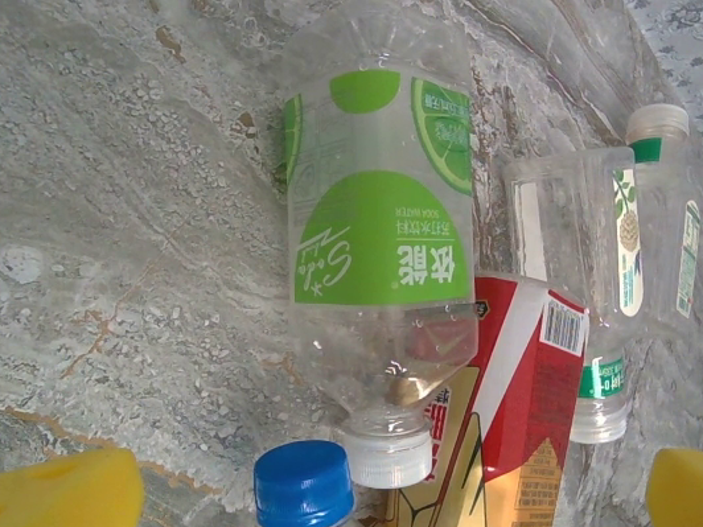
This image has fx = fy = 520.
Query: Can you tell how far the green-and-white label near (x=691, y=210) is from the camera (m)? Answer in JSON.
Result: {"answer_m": 0.340}
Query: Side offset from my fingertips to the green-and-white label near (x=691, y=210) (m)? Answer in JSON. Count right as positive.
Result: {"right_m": 0.198}
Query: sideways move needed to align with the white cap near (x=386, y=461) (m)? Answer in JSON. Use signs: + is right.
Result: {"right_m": -0.002}
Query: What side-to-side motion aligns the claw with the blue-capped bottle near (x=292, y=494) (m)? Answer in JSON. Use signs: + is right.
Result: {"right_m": -0.028}
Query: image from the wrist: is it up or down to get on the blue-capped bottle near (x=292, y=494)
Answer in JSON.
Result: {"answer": "down"}
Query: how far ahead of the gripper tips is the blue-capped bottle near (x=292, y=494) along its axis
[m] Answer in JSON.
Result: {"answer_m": 0.038}
